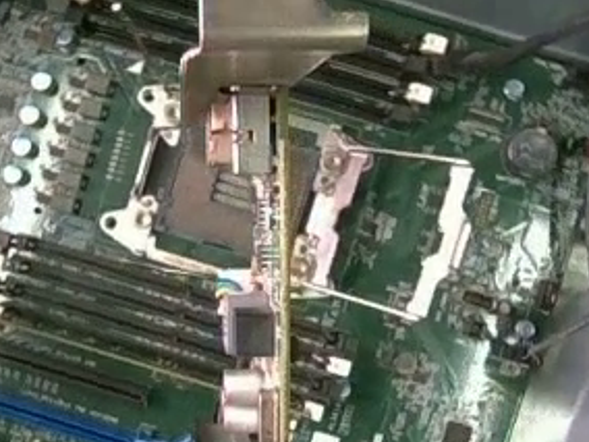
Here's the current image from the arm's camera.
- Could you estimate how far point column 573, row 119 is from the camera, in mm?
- 365 millimetres.
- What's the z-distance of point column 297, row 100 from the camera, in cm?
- 35.5 centimetres.
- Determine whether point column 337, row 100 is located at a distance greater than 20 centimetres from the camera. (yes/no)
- Yes.
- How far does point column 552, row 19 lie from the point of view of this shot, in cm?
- 33.0 centimetres.
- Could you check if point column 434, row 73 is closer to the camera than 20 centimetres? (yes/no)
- No.
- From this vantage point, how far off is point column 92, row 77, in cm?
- 34.4 centimetres.
